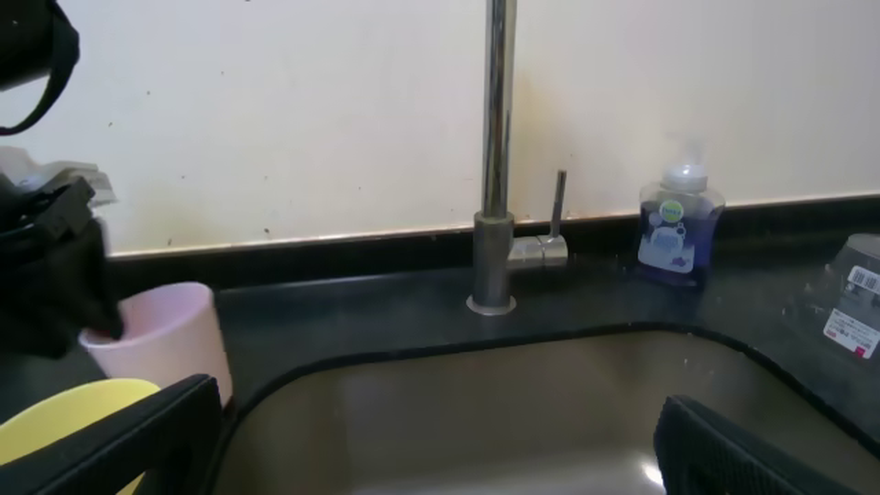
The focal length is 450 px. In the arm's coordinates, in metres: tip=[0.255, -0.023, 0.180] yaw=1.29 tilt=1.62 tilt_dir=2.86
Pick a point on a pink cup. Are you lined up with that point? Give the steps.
Pink cup: pixel (167, 349)
Where the gripper would land, going straight down: below the picture
Offset right in the picture ≈ -0.180 m
Offset up in the picture ≈ 0.147 m
Picture right, in the arm's axes = (cos(yaw), sin(yaw)) = (cos(1.29), sin(1.29)) = (0.277, 0.961)
Picture up, in the arm's axes = (-sin(yaw), cos(yaw)) = (-0.961, 0.277)
Move = offset right * picture right + offset up * picture up = -0.180 * (0.277, 0.961) + 0.147 * (-0.961, 0.277) = (-0.191, -0.132) m
New position = tip + move = (0.255, -0.023) + (-0.191, -0.132) = (0.064, -0.155) m
Distance to move = sqrt((-0.191)^2 + (-0.132)^2) = 0.232 m
Lined up (within 0.02 m)? 0.232 >= 0.02, so no
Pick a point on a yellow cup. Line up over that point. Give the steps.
Yellow cup: pixel (84, 404)
Where the gripper would land, going straight down: below the picture
Offset right in the picture ≈ -0.195 m
Offset up in the picture ≈ 0.098 m
Picture right, in the arm's axes = (cos(yaw), sin(yaw)) = (cos(1.29), sin(1.29)) = (0.277, 0.961)
Picture up, in the arm's axes = (-sin(yaw), cos(yaw)) = (-0.961, 0.277)
Move = offset right * picture right + offset up * picture up = -0.195 * (0.277, 0.961) + 0.098 * (-0.961, 0.277) = (-0.148, -0.160) m
New position = tip + move = (0.255, -0.023) + (-0.148, -0.160) = (0.107, -0.183) m
Distance to move = sqrt((-0.148)^2 + (-0.160)^2) = 0.218 m
Lined up already (within 0.02 m)? 0.218 >= 0.02, so no
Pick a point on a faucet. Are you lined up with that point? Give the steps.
Faucet: pixel (505, 253)
Where the gripper would land, going straight down: below the picture
Offset right in the picture ≈ 0.045 m
Offset up in the picture ≈ 0.294 m
Picture right, in the arm's axes = (cos(yaw), sin(yaw)) = (cos(1.29), sin(1.29)) = (0.277, 0.961)
Picture up, in the arm's axes = (-sin(yaw), cos(yaw)) = (-0.961, 0.277)
Move = offset right * picture right + offset up * picture up = 0.045 * (0.277, 0.961) + 0.294 * (-0.961, 0.277) = (-0.270, 0.125) m
New position = tip + move = (0.255, -0.023) + (-0.270, 0.125) = (-0.015, 0.102) m
Distance to move = sqrt((-0.270)^2 + 0.125^2) = 0.298 m
Lined up (within 0.02 m)? 0.298 >= 0.02, so no
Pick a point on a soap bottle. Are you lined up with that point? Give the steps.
Soap bottle: pixel (682, 205)
Where the gripper would land, going straight down: below the picture
Offset right in the picture ≈ 0.231 m
Offset up in the picture ≈ 0.360 m
Picture right, in the arm's axes = (cos(yaw), sin(yaw)) = (cos(1.29), sin(1.29)) = (0.277, 0.961)
Picture up, in the arm's axes = (-sin(yaw), cos(yaw)) = (-0.961, 0.277)
Move = offset right * picture right + offset up * picture up = 0.231 * (0.277, 0.961) + 0.360 * (-0.961, 0.277) = (-0.282, 0.322) m
New position = tip + move = (0.255, -0.023) + (-0.282, 0.322) = (-0.027, 0.299) m
Distance to move = sqrt((-0.282)^2 + 0.322^2) = 0.428 m
Lined up (within 0.02 m)? 0.428 >= 0.02, so no
